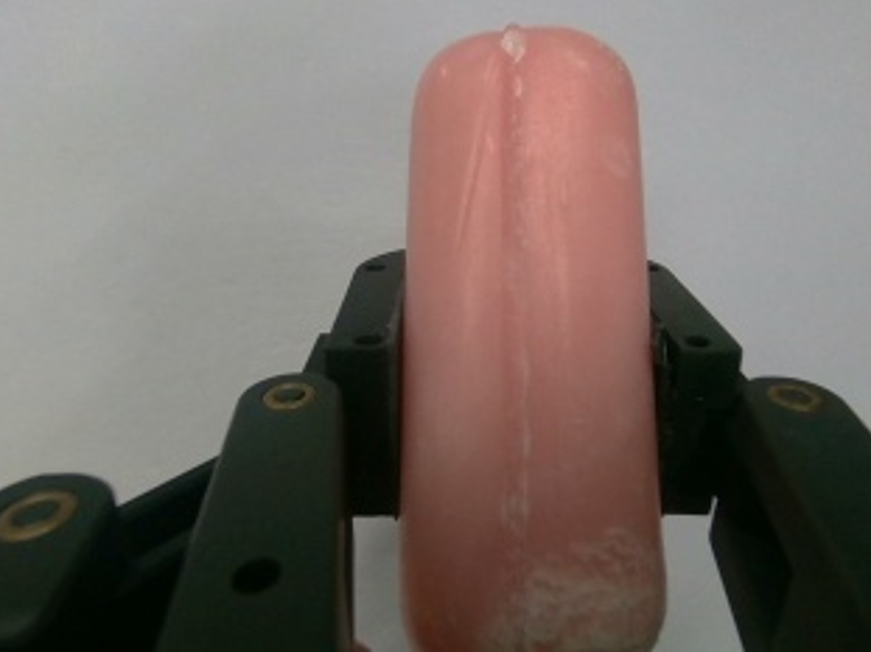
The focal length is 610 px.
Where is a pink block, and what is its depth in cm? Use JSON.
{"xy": [530, 521], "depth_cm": 7.3}
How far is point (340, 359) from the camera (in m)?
0.080
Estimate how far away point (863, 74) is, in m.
0.183
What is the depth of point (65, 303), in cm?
14.6
